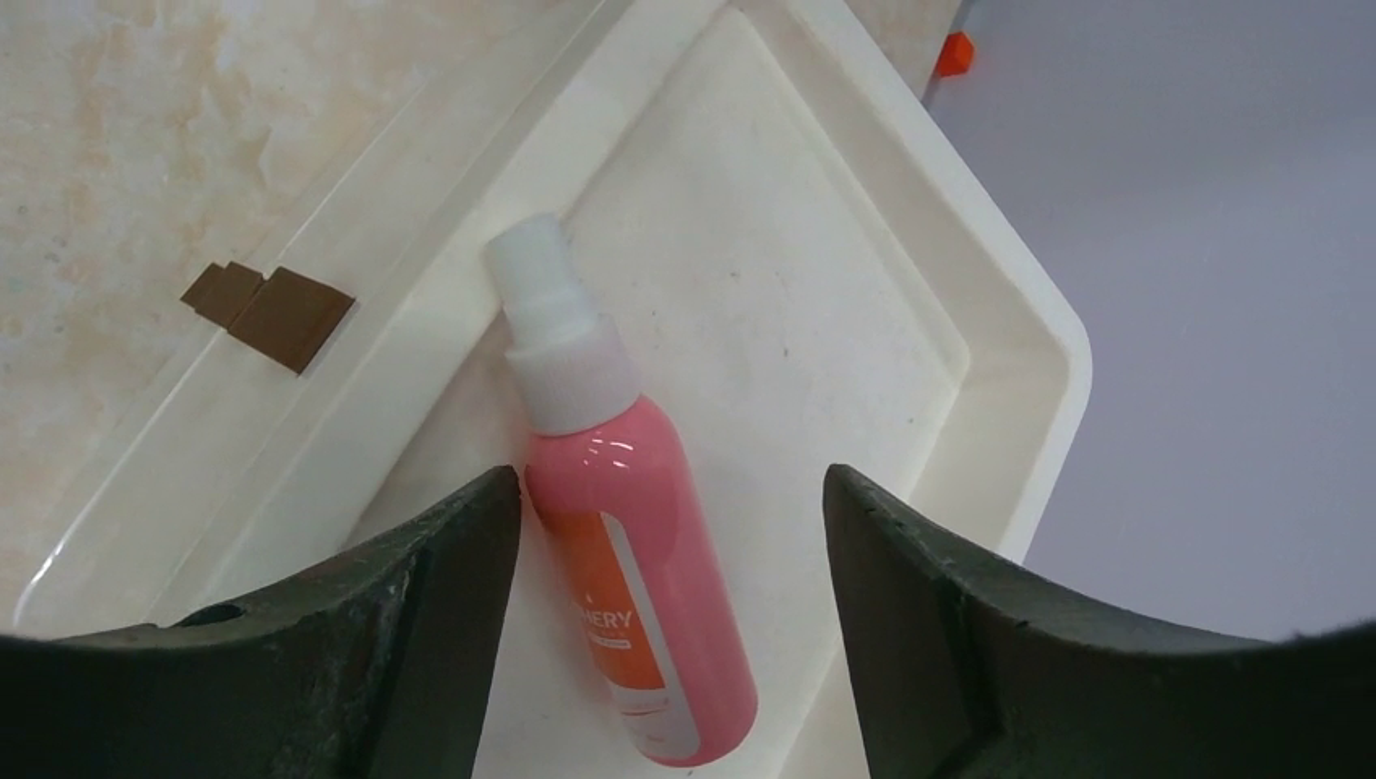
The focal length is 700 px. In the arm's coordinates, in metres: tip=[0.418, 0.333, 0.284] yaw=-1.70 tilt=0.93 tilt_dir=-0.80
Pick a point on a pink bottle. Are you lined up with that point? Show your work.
Pink bottle: at (609, 479)
Spot straight below the gripper: (669, 490)
Error right in the image ~ -0.018 m
Error up in the image ~ 0.007 m
Image right, in the arm's axes = (cos(yaw), sin(yaw)) = (cos(-1.70), sin(-1.70)) = (-0.129, -0.992)
Image up, in the arm's axes = (-sin(yaw), cos(yaw)) = (0.992, -0.129)
Move = error right * image right + error up * image up = -0.018 * (-0.129, -0.992) + 0.007 * (0.992, -0.129) = (0.009, 0.017) m
New position = tip + move = (0.418, 0.333) + (0.009, 0.017) = (0.427, 0.350) m
Length of the move = sqrt(0.009**2 + 0.017**2) = 0.019 m
Lined up (within 0.02 m)? 0.019 < 0.02, so yes
